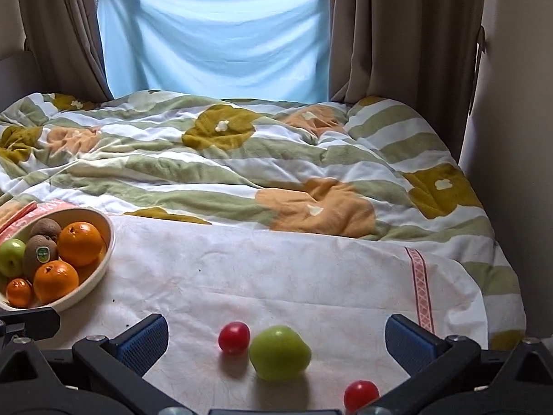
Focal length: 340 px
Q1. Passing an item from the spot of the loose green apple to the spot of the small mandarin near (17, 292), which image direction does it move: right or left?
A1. left

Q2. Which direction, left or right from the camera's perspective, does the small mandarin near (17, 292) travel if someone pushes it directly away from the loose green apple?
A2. left

